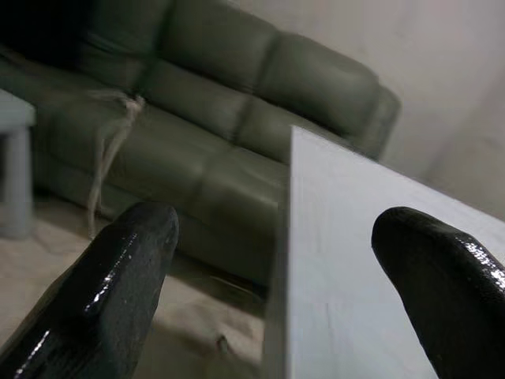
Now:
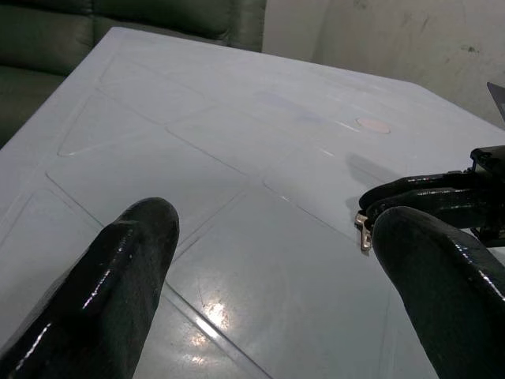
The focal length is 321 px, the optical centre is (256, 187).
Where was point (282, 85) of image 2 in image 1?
hidden
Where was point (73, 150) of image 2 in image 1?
[313, 254]
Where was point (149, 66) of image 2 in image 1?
[326, 175]
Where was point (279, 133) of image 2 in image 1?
hidden
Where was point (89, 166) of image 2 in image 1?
[328, 272]
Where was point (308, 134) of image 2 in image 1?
hidden
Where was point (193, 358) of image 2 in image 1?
out of view
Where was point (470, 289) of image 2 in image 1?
on the gripper
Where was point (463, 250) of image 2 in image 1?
on the gripper
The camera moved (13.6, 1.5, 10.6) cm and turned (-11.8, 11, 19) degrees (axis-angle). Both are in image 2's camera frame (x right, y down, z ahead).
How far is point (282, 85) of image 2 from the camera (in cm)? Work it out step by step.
Match in image 1: hidden, so can't triangulate
Estimated depth ≈ 51.7 cm
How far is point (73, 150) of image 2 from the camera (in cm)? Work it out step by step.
Match in image 1: (313, 254)
Lens distortion: small
With the camera's turn undone = (313, 254) rotated by (11.8, -11, -19) degrees = (259, 176)
Parallax in x = 259 - 73 = 186 px
Pixels from centre = 259 - 256 = 3 px
Depth = (focal length · move right - pixels from centre · move ahead) / parallax = (321 · 13.6 - 3 · 10.6) / 186 = (4365.6 - 31.8) / 186 = 4333.8 / 186 = 23.3 cm
